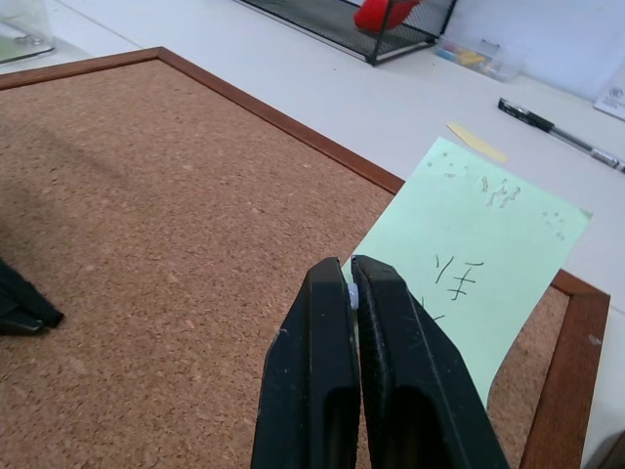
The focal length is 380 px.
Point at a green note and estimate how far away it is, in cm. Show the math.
Position in the image: (479, 241)
Endpoints: (378, 219), (533, 307)
Apparent size = √((533 - 378)² + (307 - 219)²) = 178 px
Real size ≈ 5.1 cm
Depth = focal length × real size / apparent size = 380 × 5.1 / 178 = 10.9 cm
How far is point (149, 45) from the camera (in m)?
0.343
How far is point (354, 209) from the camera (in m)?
0.228
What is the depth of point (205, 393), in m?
0.137
